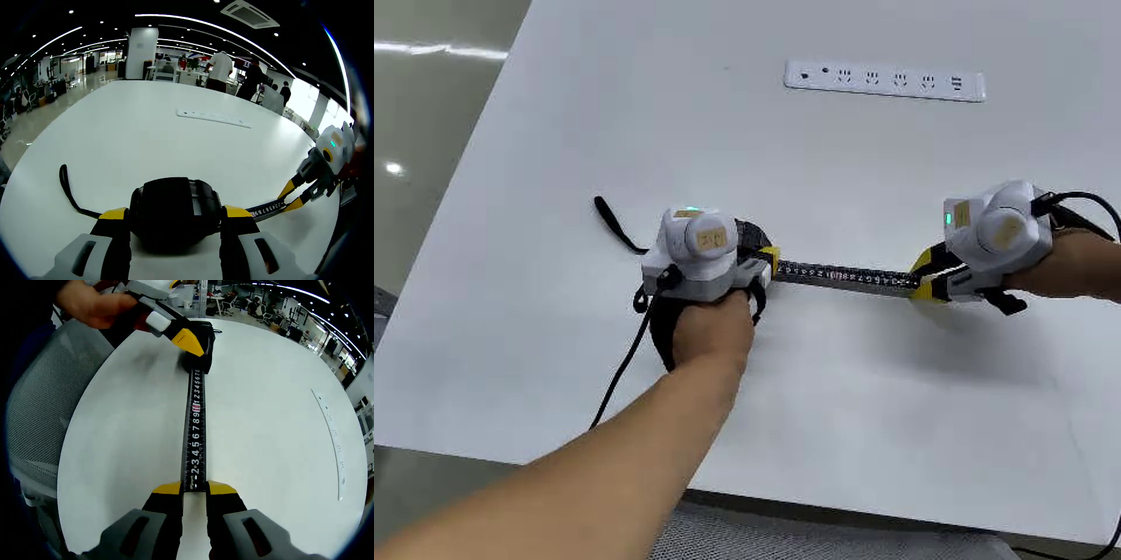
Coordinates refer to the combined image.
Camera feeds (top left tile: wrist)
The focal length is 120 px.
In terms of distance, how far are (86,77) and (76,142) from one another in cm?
611.2

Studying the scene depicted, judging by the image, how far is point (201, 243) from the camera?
0.118 m

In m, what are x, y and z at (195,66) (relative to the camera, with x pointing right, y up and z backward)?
(0.436, 2.270, -2.936)

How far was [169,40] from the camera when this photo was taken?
4.523 m

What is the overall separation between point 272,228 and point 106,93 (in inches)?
27.65

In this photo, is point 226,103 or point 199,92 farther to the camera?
point 199,92

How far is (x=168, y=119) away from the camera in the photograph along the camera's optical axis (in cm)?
34.0

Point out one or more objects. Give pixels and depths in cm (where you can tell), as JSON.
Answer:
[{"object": "broad white pillar", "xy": [141, 53], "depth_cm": 375.9}, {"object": "black tape measure", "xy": [176, 211], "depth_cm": 7.1}, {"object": "air vent", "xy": [245, 13]}]

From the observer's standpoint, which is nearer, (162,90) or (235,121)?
(235,121)

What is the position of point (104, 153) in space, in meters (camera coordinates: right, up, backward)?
(-0.140, -0.011, -0.203)

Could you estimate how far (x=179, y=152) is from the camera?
9.54 inches

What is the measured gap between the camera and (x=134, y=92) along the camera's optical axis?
1.630 ft

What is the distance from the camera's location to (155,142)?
251 mm

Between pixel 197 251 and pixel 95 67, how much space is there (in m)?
6.780

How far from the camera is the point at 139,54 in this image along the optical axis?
3749mm

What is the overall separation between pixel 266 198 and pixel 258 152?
15.7 cm

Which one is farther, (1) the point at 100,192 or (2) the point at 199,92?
(2) the point at 199,92

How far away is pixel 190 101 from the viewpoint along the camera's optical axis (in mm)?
509
